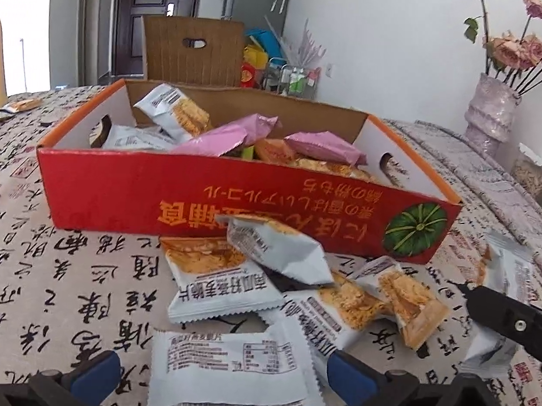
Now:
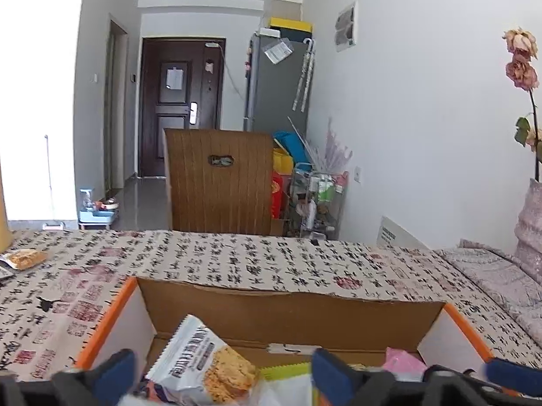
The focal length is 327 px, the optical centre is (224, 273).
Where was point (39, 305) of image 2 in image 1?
[40, 125]
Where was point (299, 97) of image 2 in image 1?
[277, 0]
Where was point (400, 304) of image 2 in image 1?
[328, 107]
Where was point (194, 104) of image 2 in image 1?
[171, 5]
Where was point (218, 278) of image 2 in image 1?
hidden
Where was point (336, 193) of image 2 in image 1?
[308, 86]
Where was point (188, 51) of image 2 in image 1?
out of view
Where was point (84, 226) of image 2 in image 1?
hidden
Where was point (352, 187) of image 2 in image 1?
[323, 81]
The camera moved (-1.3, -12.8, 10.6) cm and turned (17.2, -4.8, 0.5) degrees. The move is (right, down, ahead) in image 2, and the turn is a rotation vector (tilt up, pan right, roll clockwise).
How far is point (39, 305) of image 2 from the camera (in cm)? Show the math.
Same point in image 1: (40, 125)
Lens distortion: too large to triangulate
Depth ≈ 34.9 cm
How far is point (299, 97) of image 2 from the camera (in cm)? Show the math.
Same point in image 1: (277, 0)
Lens distortion: too large to triangulate
Depth ≈ 256.7 cm
